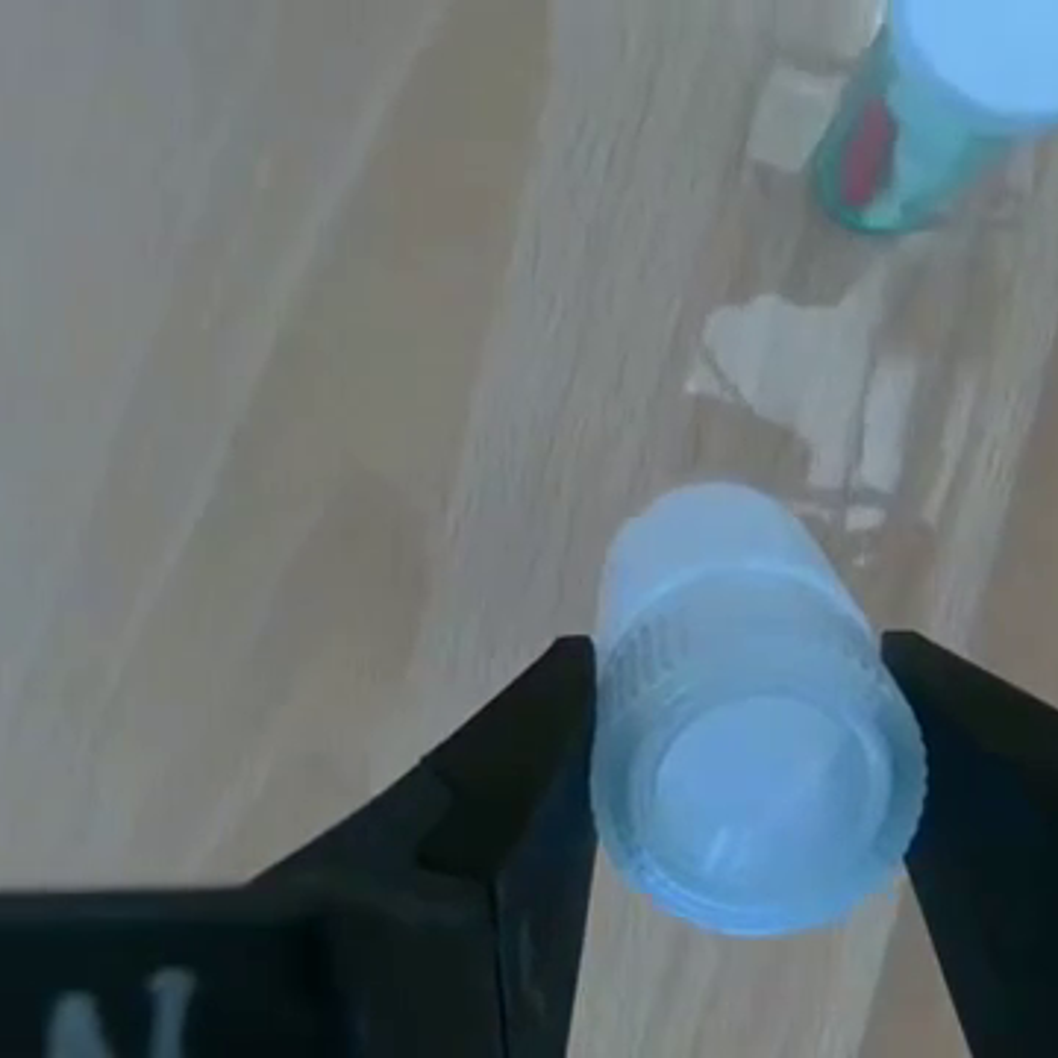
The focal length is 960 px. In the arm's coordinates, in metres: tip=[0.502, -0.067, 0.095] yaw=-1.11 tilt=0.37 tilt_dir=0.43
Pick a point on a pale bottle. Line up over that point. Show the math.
Pale bottle: at (750, 736)
Where the gripper would land: (744, 681)
Offset right in the image ≈ -0.002 m
Offset up in the image ≈ 0.000 m
Image right, in the arm's axes = (cos(yaw), sin(yaw)) = (cos(-1.11), sin(-1.11)) = (0.445, -0.896)
Image up, in the arm's axes = (-sin(yaw), cos(yaw)) = (0.896, 0.445)
Move = offset right · image right + offset up · image up = -0.002 · (0.445, -0.896) + 0.000 · (0.896, 0.445) = (-0.001, 0.002) m
New position = tip + move = (0.502, -0.067) + (-0.001, 0.002) = (0.501, -0.065) m
Length of the move = √((-0.001)² + 0.002²) = 0.002 m
Already lined up (within 0.02 m)? 0.002 < 0.02, so yes
